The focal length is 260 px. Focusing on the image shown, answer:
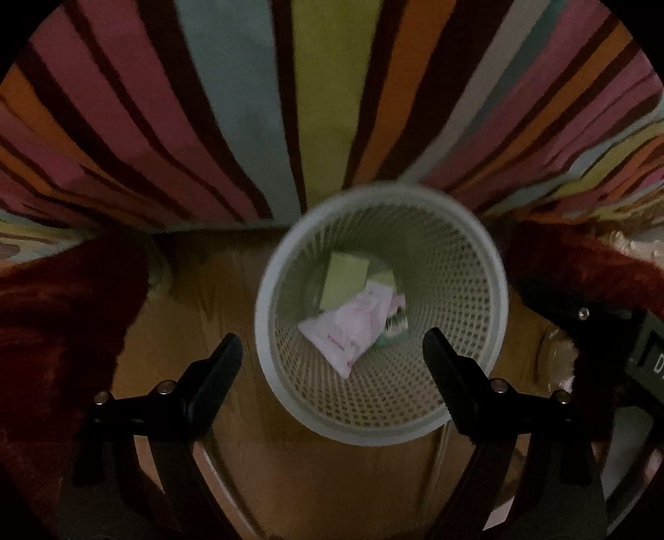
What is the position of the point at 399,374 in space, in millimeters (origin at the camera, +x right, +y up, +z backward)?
(91, -139, -312)

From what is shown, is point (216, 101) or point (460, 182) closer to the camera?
point (216, 101)

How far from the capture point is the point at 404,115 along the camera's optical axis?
0.110 meters

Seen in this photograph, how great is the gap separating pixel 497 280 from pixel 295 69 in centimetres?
25.6

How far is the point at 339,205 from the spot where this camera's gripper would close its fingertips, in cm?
11.1

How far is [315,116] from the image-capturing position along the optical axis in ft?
0.354

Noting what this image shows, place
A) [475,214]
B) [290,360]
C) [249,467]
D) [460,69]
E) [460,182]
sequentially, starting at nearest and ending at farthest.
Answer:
[460,69], [460,182], [290,360], [475,214], [249,467]

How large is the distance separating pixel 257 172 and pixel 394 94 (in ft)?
0.329

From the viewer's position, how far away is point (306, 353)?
297 mm

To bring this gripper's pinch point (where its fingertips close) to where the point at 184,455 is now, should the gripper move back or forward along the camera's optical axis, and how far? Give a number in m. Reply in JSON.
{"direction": "back", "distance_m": 0.087}

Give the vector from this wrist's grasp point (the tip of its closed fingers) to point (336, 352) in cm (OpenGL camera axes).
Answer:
(0.6, -7.1, -18.6)

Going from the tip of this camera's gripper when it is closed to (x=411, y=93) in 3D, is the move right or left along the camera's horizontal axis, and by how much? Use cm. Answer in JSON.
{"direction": "right", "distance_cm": 3.7}

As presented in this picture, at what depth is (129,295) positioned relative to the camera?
0.231 m

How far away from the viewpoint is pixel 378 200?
8.38 inches

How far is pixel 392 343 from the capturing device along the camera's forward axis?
366mm

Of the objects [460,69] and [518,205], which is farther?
[518,205]

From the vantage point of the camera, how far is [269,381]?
7.57 inches

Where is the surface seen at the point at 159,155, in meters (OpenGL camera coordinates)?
(-0.097, 0.065, -0.110)

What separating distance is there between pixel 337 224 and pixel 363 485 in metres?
0.578

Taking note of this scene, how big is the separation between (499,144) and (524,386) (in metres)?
0.643

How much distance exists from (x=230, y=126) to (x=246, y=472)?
598 millimetres

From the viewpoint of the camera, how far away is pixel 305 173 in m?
0.166

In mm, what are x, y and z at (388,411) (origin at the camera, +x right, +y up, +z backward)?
(64, -159, -252)

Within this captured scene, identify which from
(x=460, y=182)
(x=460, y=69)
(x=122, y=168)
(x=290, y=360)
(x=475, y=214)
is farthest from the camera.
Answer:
(x=475, y=214)

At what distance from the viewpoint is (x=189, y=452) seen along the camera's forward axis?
0.151ft

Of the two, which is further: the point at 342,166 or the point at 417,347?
the point at 417,347
